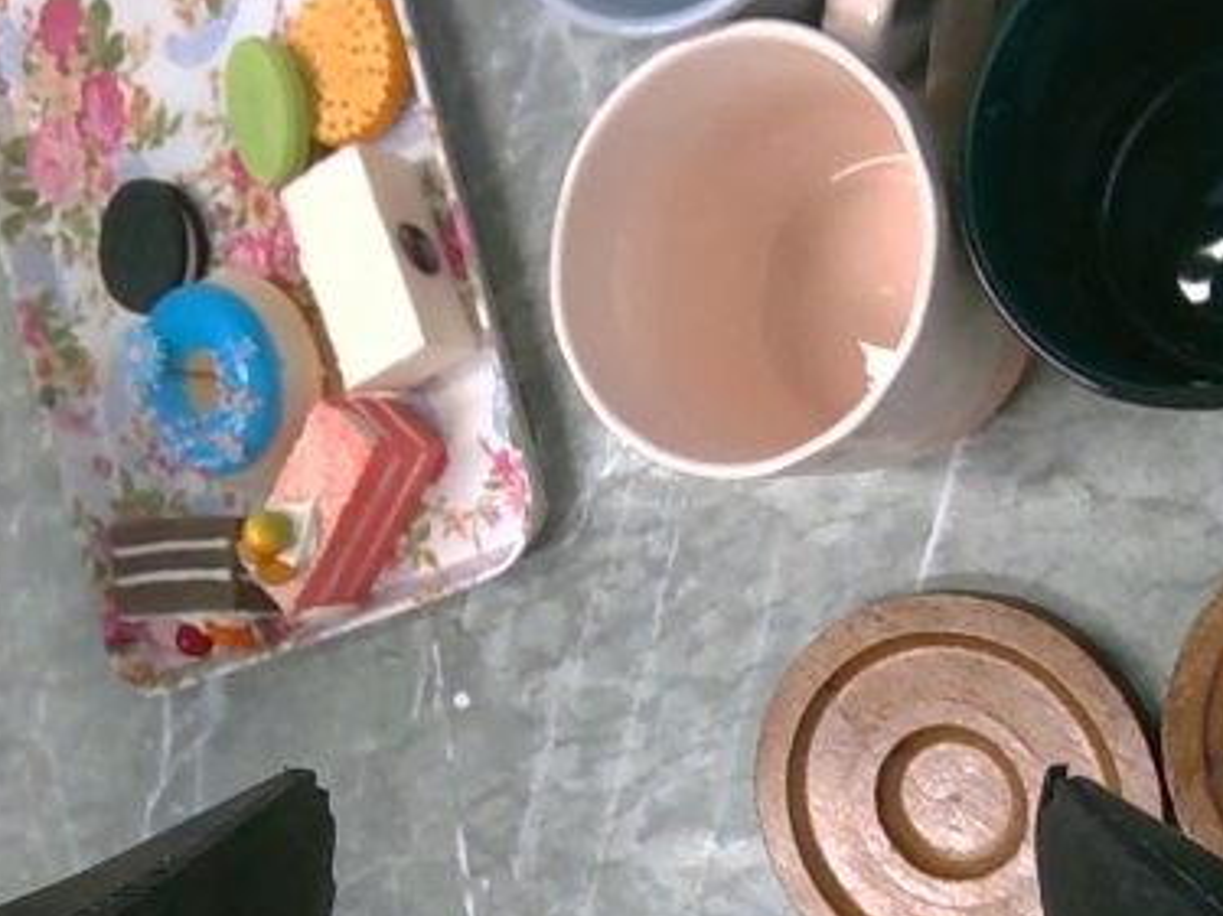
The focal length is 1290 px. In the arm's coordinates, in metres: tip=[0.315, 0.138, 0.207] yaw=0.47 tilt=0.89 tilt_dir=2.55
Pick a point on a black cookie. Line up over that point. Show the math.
Black cookie: pixel (151, 252)
Where the gripper would land: (1123, 630)
Error right in the image ≈ -0.328 m
Error up in the image ≈ 0.115 m
Image right, in the arm's axes = (cos(yaw), sin(yaw)) = (cos(0.47), sin(0.47)) = (0.892, 0.453)
Image up, in the arm's axes = (-sin(yaw), cos(yaw)) = (-0.453, 0.892)
Move = error right × image right + error up × image up = -0.328 × (0.892, 0.453) + 0.115 × (-0.453, 0.892) = (-0.345, -0.046) m
Target = tip + move = (0.315, 0.138) + (-0.345, -0.046) = (-0.030, 0.092) m
Distance to move = √((-0.345)² + (-0.046)²) = 0.348 m
Lined up to begin with (within 0.02 m)? 0.348 ≥ 0.02, so no
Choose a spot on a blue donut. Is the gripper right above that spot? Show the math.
Blue donut: pixel (200, 321)
Where the gripper would land: (1123, 630)
Error right in the image ≈ -0.280 m
Error up in the image ≈ 0.086 m
Image right, in the arm's axes = (cos(yaw), sin(yaw)) = (cos(0.47), sin(0.47)) = (0.892, 0.453)
Image up, in the arm's axes = (-sin(yaw), cos(yaw)) = (-0.453, 0.892)
Move = error right × image right + error up × image up = -0.280 × (0.892, 0.453) + 0.086 × (-0.453, 0.892) = (-0.289, -0.050) m
Target = tip + move = (0.315, 0.138) + (-0.289, -0.050) = (0.026, 0.088) m
Distance to move = √((-0.289)² + (-0.050)²) = 0.293 m
Lined up (within 0.02 m)? 0.293 ≥ 0.02, so no
